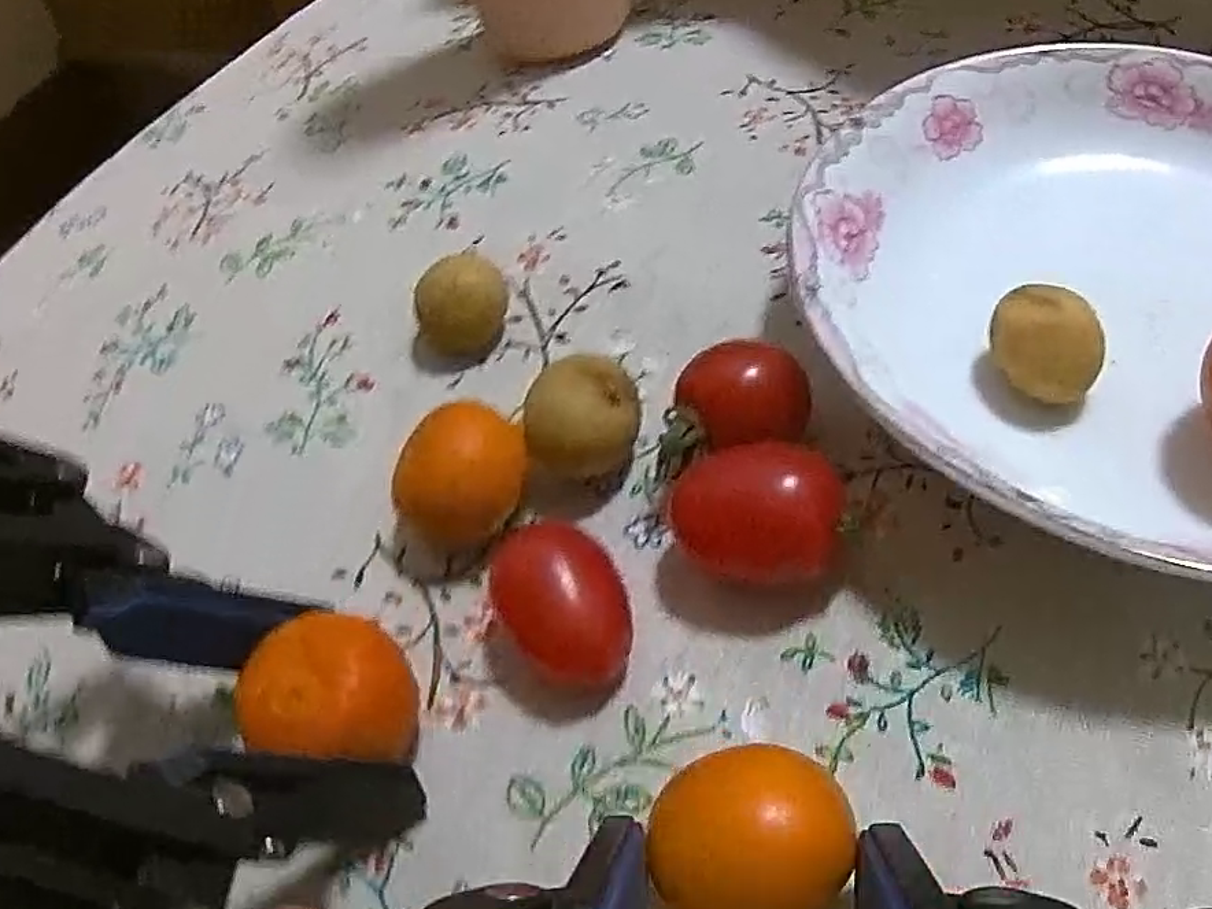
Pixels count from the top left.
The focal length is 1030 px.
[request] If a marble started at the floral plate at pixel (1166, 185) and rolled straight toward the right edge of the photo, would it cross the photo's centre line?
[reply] no
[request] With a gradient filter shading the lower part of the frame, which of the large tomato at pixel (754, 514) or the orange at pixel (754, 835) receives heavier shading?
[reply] the orange
